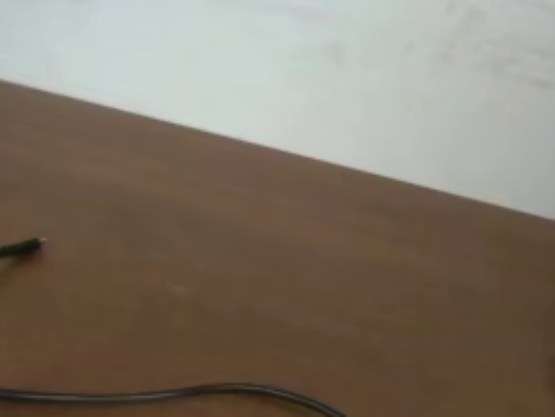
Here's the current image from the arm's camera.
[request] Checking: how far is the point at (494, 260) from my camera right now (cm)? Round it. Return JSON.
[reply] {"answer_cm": 53}
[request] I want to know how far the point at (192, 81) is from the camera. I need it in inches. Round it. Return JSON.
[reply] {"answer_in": 25}
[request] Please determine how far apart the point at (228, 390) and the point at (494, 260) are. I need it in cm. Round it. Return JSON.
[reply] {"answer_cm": 26}
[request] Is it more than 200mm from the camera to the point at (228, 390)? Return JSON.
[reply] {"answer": true}
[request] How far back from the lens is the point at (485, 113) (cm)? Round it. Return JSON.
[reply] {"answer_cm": 58}
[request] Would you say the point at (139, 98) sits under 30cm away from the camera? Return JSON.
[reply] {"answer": false}
